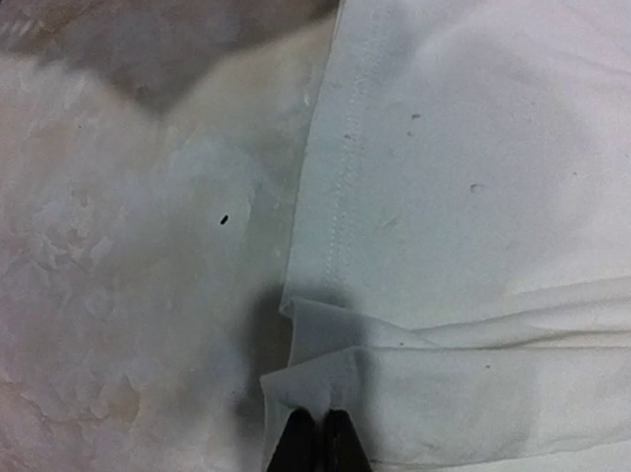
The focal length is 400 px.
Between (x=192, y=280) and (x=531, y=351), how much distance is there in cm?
12.9

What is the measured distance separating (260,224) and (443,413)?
95 millimetres

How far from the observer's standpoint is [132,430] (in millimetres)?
141

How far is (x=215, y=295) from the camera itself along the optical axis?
0.473ft

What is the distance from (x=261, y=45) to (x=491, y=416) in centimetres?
17.2

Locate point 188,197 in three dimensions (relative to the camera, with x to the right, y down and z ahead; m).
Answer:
(-0.049, -0.015, 0.150)

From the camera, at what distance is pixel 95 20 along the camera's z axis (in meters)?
0.169

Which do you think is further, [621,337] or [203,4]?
[203,4]

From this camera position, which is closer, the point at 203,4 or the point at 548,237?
the point at 548,237

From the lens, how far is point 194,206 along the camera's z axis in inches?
5.87

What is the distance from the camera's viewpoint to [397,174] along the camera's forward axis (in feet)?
0.463

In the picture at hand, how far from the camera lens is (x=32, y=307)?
152 mm

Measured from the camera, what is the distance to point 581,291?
127mm

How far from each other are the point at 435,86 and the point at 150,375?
159 millimetres

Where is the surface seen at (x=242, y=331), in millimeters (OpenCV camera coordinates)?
(-27, 35, 142)

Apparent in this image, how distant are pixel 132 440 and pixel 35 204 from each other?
11.6 cm

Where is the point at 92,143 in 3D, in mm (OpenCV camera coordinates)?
(-101, -41, 158)

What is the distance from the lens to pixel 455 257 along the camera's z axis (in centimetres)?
13.5

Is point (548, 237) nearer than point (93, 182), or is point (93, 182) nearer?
point (548, 237)

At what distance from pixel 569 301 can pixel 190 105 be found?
169 millimetres

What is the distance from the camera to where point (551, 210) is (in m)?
0.133
